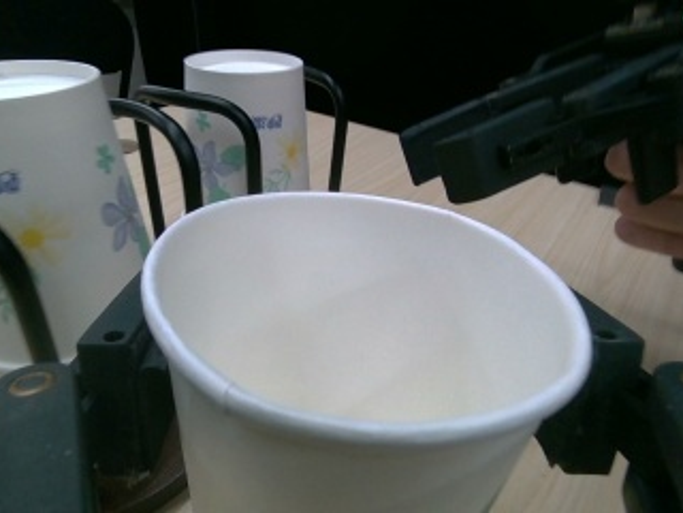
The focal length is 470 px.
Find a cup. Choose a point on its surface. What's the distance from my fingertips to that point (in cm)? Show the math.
Where the fingertips would meet: pixel (332, 287), depth ≈ 11.4 cm
Cup: pixel (353, 353), depth ≈ 10.3 cm
Ahead = object depth - fingertip depth = 10.3 - 11.4 = -1.1 cm
Right of the fingertips ≈ 0.4 cm
Down from the fingertips ≈ 1.4 cm
Distance = sqrt(ahead^2 + right^2 + down^2) = sqrt((-1.1)^2 + 0.4^2 + 1.4^2) = 1.8 cm
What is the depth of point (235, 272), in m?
0.09
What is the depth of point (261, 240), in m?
0.09
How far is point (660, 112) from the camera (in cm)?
13.8
